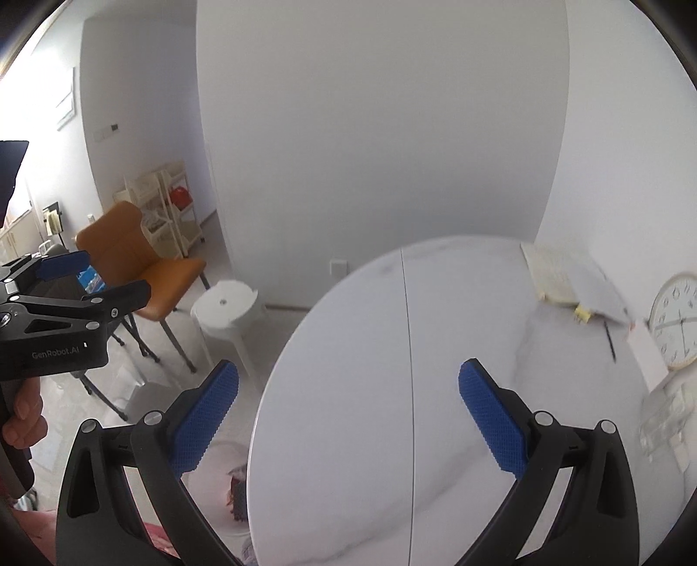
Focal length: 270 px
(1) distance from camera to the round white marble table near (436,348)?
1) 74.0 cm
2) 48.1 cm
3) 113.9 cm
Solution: 2
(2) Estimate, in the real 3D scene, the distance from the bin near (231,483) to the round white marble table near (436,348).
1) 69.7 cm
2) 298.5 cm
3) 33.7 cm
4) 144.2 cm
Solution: 1
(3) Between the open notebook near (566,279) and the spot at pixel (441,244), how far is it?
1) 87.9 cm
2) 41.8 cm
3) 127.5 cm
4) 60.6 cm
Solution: 2
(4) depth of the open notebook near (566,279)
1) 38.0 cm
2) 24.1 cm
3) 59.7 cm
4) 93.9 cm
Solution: 3
